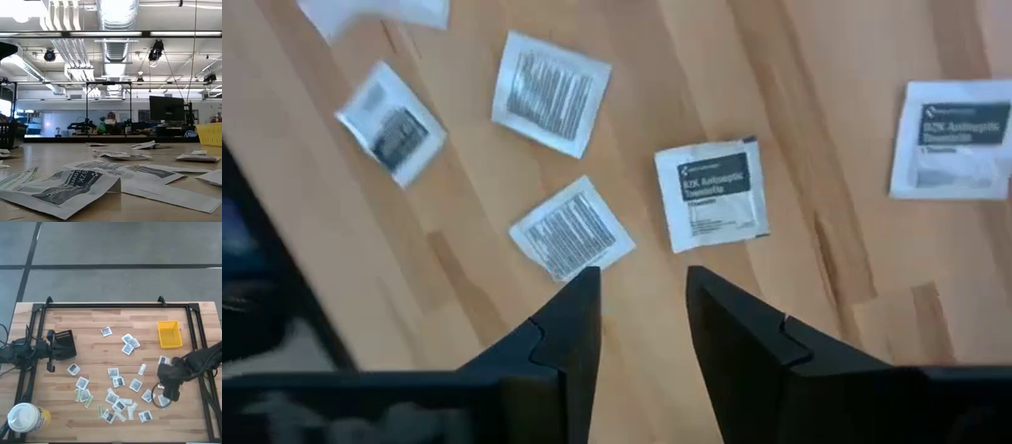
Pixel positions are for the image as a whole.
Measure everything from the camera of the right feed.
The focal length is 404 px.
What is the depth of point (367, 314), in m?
0.269
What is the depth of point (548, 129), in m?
0.218
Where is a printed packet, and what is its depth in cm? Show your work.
Position in the image: (712, 196)
Edges: (705, 142), (722, 243)
Size in pixels = sqrt((722 - 705)^2 + (243 - 142)^2) = 102 px
Actual size ≈ 5.5 cm
Depth = focal length * actual size / size in pixels = 404 * 5.5 / 102 = 21.8 cm
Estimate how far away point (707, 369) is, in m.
0.092
